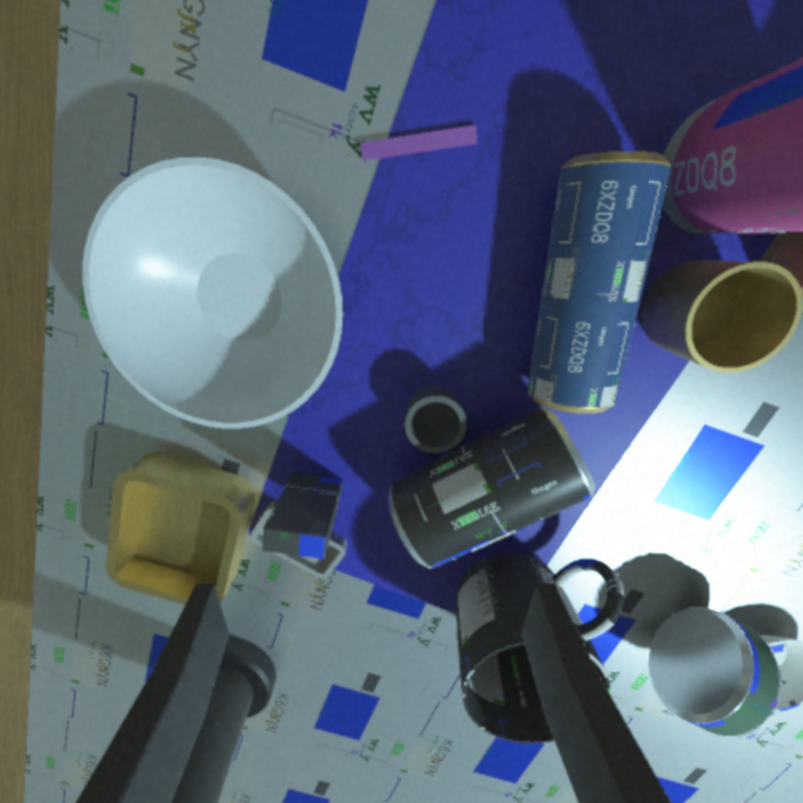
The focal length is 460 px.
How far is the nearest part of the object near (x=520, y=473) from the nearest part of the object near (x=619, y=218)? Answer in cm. 0.4 cm.
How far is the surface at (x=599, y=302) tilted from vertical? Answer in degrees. 82°.
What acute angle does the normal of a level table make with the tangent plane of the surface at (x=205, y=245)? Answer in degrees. 58°.
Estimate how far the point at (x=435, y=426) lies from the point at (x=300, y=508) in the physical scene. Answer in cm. 11.0 cm.
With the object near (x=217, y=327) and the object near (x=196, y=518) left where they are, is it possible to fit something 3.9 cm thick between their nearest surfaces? Yep.
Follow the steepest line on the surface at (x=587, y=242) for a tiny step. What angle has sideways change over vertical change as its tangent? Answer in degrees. 57°.
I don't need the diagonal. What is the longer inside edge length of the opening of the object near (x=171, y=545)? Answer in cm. 9.4 cm.
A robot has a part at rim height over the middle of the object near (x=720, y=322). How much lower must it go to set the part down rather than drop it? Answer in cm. 4.6 cm.
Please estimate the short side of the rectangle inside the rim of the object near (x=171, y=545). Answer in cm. 7.8 cm.
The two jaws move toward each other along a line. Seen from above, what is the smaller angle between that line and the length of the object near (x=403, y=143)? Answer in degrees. 8°.
